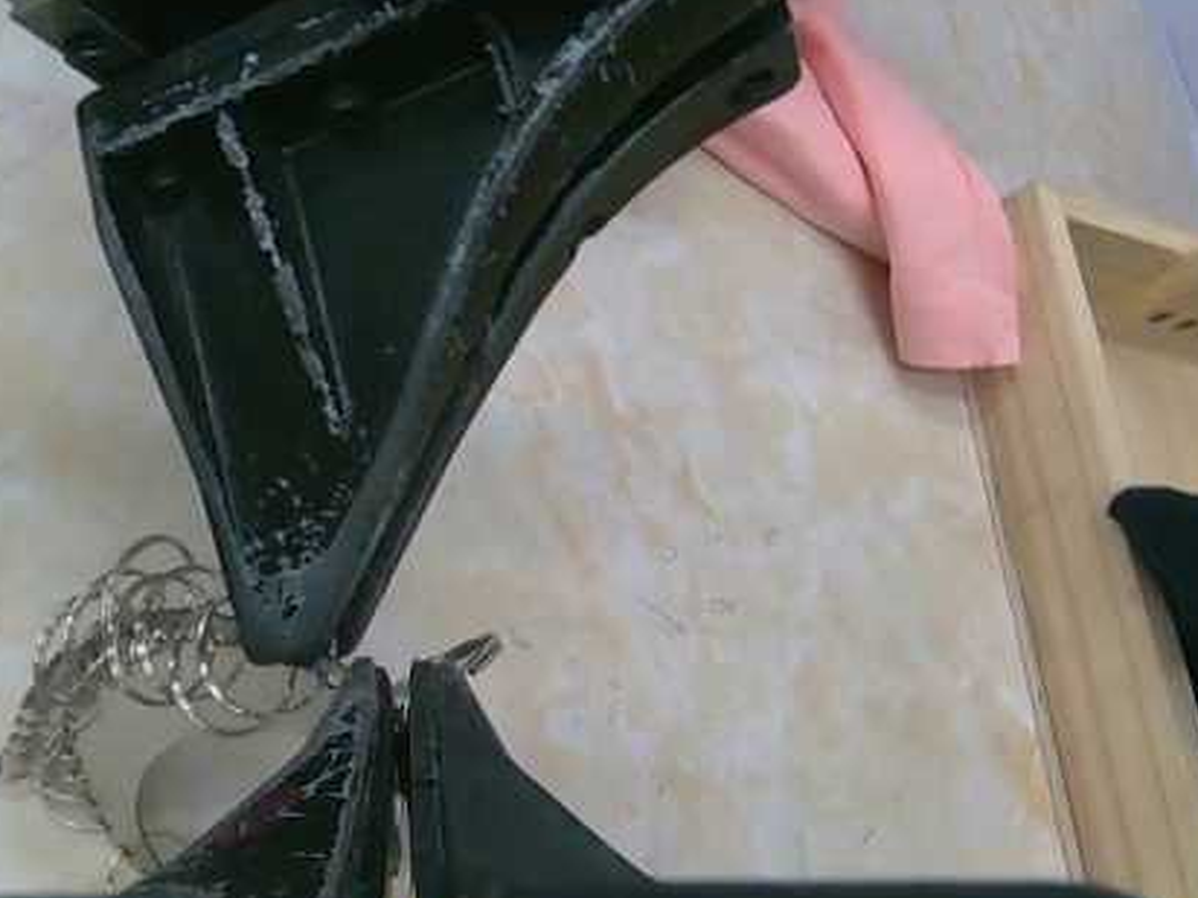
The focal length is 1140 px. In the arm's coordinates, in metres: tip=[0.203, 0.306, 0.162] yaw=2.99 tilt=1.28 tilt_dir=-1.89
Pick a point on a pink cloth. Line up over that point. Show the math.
Pink cloth: pixel (847, 152)
Where the gripper would land: (129, 812)
Error right in the image ≈ 0.243 m
Error up in the image ≈ 0.262 m
Image right, in the arm's axes = (cos(yaw), sin(yaw)) = (cos(2.99), sin(2.99)) = (-0.989, 0.151)
Image up, in the arm's axes = (-sin(yaw), cos(yaw)) = (-0.151, -0.989)
Move = error right · image right + error up · image up = 0.243 · (-0.989, 0.151) + 0.262 · (-0.151, -0.989) = (-0.280, -0.222) m
Target = tip + move = (0.203, 0.306) + (-0.280, -0.222) = (-0.077, 0.084) m
Length of the move = √((-0.280)² + (-0.222)²) = 0.357 m
Already lined up (within 0.02 m)? 0.357 ≥ 0.02, so no
